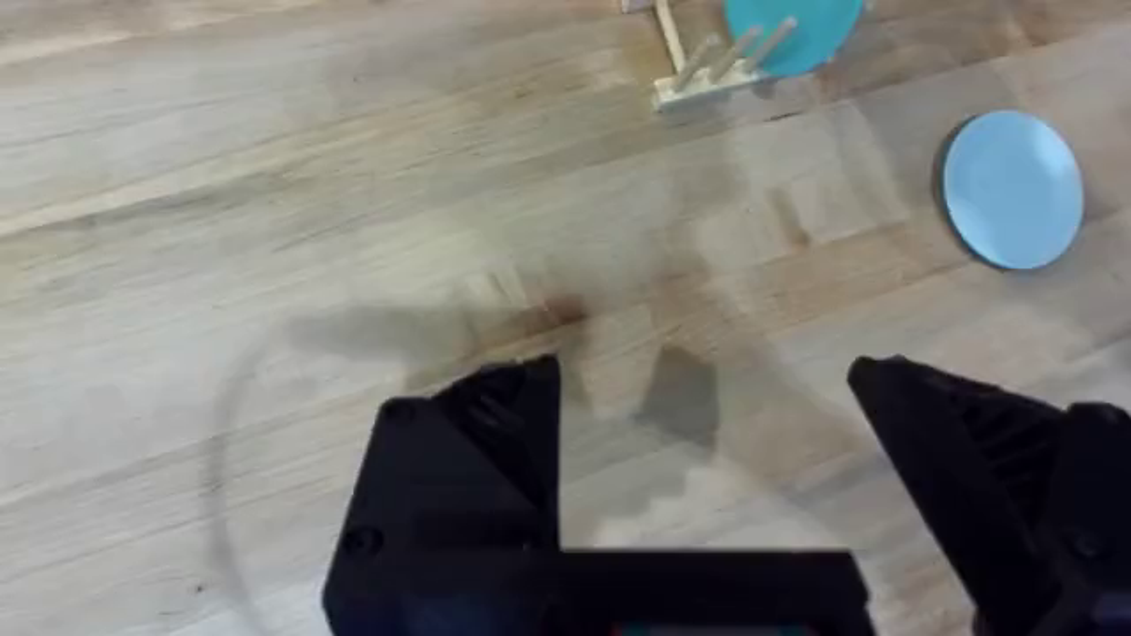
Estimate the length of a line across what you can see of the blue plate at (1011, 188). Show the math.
True size ~ 11.8 cm
Edge pixels: (973, 116), (1048, 264)
Size in the image = sqrt((1048 - 973)**2 + (264 - 116)**2) = 166 px
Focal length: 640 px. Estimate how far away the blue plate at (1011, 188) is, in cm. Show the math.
Depth = focal length * true size / size in the image = 640 * 11.8 / 166 = 45.5 cm
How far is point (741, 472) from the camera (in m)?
0.410
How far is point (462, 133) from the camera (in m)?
0.395
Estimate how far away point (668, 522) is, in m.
0.399
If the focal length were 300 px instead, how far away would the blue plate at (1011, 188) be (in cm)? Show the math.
Depth = focal length * true size / size in the image = 300 * 11.8 / 166 = 21.3 cm
